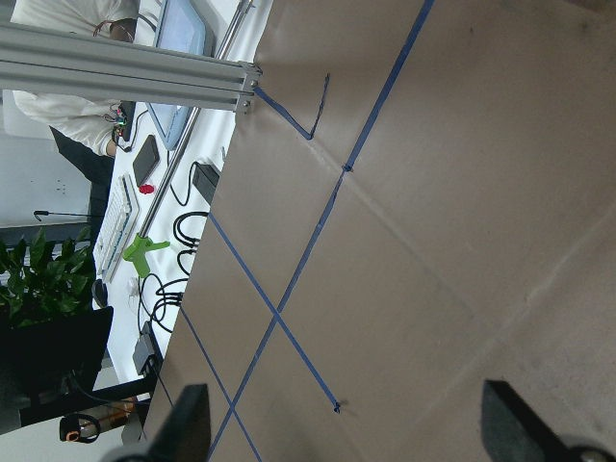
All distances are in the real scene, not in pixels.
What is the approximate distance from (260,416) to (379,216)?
0.412 metres

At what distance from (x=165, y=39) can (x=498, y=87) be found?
79.8 cm

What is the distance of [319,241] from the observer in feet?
1.845

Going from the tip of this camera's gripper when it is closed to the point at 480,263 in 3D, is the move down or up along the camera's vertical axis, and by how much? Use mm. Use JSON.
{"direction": "up", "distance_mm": 29}

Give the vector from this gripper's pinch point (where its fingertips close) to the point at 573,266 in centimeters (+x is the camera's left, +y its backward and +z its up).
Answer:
(-18.9, -18.0, 3.1)

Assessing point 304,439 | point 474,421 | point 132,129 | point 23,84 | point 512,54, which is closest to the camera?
point 512,54

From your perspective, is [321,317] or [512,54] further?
[321,317]

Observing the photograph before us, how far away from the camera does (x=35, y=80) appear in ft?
1.531

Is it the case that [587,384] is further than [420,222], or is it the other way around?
[420,222]

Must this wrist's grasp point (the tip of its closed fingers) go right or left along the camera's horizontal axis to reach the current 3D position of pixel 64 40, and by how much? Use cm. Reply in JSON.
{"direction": "left", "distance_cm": 26.7}

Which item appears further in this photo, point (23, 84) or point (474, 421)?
point (23, 84)

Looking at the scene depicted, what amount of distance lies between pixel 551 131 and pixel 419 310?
0.675ft

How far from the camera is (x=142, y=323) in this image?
4.225 feet

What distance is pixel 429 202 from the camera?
433 mm

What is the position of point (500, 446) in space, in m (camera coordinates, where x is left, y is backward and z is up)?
(-0.056, -0.131, -0.063)

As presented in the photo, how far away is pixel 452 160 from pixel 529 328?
0.160 m

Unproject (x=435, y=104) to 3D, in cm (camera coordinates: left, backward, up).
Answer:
(-11.8, -41.9, 11.9)

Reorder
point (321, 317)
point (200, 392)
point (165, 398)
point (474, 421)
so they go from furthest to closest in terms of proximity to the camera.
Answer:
1. point (165, 398)
2. point (321, 317)
3. point (474, 421)
4. point (200, 392)

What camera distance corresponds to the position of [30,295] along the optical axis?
106.88 inches

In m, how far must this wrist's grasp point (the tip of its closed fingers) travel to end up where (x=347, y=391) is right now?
0.410

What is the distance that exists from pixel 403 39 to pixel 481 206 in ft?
0.598

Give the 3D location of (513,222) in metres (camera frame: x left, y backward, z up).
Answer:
(-0.169, -0.372, 0.007)

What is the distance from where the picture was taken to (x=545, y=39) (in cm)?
34.1

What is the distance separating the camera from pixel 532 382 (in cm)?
37.2

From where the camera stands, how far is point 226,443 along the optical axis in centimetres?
80.7

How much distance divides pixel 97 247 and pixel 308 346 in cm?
119.4

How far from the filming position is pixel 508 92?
14.43 inches
